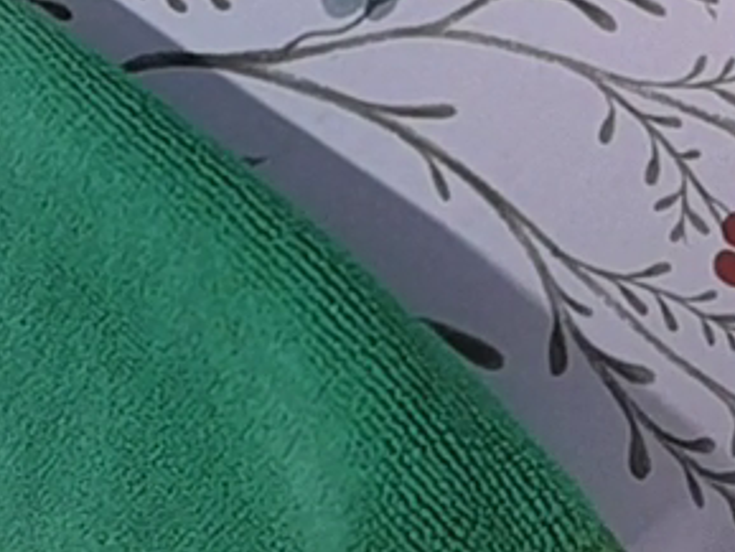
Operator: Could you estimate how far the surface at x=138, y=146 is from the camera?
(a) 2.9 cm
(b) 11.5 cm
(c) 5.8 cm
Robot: b
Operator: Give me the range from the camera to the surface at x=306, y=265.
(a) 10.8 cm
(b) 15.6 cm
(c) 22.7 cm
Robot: a
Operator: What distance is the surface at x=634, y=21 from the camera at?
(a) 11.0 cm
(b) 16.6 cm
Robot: a
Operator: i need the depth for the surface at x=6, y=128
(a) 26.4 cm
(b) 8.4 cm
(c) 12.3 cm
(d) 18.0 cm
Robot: c
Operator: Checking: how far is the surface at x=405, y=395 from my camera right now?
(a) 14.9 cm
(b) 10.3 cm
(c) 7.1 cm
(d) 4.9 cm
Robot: b
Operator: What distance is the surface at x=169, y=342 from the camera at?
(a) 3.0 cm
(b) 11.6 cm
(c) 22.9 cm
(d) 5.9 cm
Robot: b
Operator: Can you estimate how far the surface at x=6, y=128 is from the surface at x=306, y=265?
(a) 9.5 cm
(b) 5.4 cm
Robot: b
